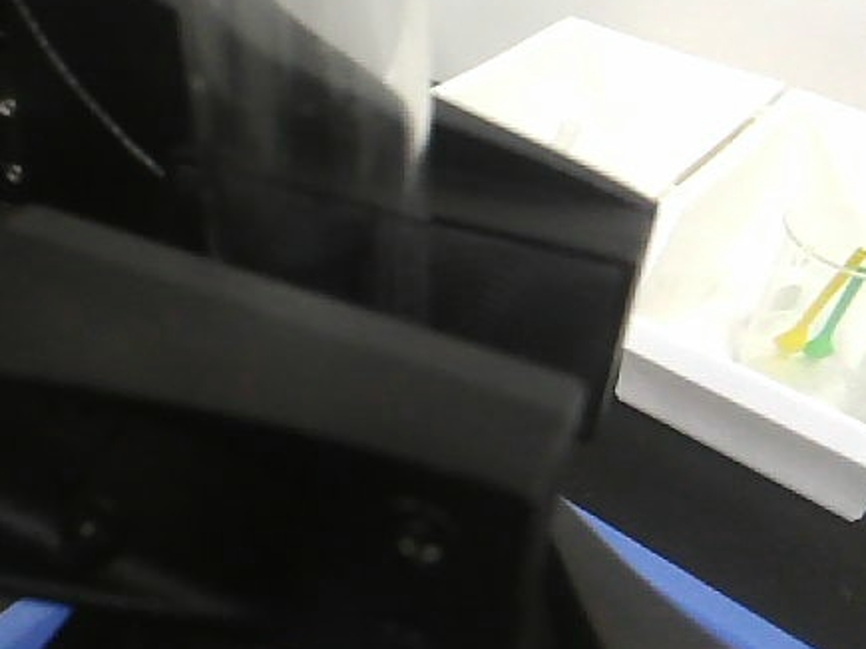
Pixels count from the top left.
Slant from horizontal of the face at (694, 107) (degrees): 80 deg
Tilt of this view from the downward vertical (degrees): 50 deg
